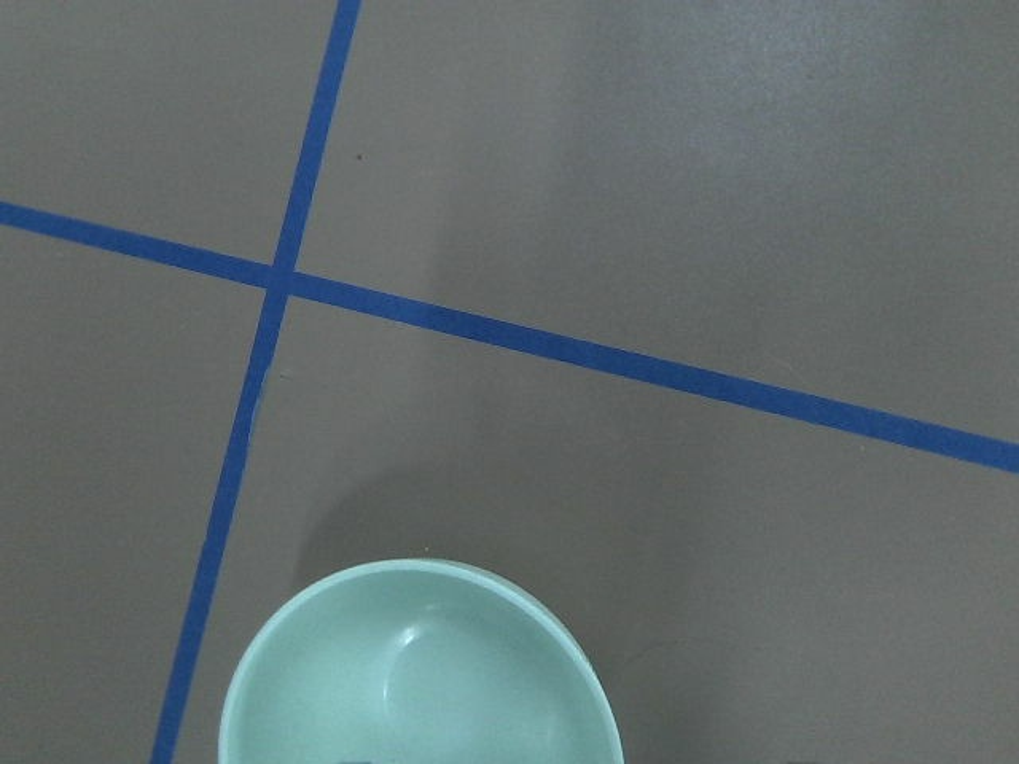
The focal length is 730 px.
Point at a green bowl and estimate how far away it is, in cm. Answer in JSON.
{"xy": [402, 661], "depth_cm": 28.2}
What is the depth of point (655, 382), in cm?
27.8
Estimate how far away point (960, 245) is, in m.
0.262
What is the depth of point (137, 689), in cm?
30.9
